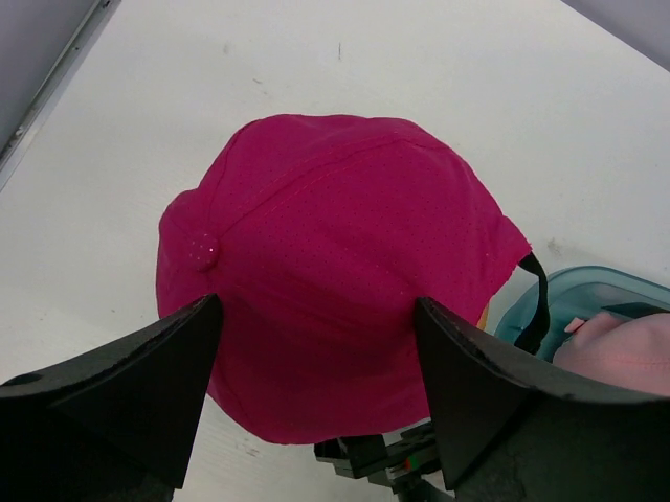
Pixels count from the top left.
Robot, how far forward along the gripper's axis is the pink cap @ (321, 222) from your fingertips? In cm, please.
2 centimeters.
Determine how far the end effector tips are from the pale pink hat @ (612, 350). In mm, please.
321 millimeters.
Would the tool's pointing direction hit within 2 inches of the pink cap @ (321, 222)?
Yes.
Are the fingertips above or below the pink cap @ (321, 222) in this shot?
Below.
